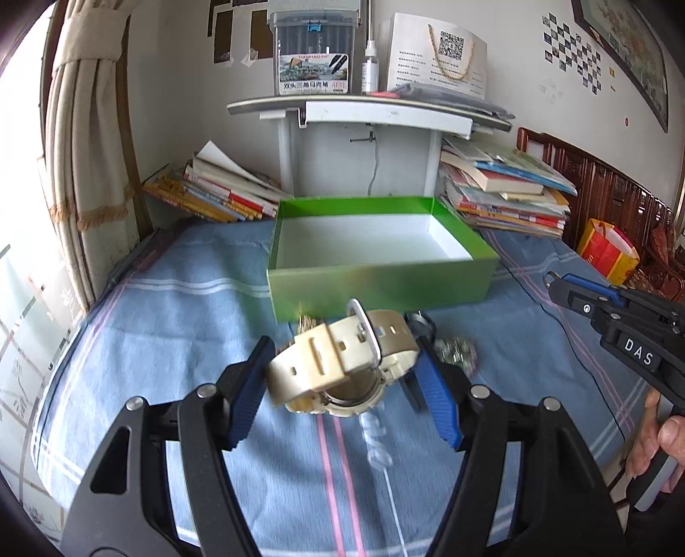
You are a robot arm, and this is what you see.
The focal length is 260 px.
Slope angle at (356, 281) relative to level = 89°
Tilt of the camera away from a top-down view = 52°
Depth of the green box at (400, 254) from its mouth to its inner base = 69 millimetres
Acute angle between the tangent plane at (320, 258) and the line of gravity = 86°
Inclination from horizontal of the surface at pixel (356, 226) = 49°
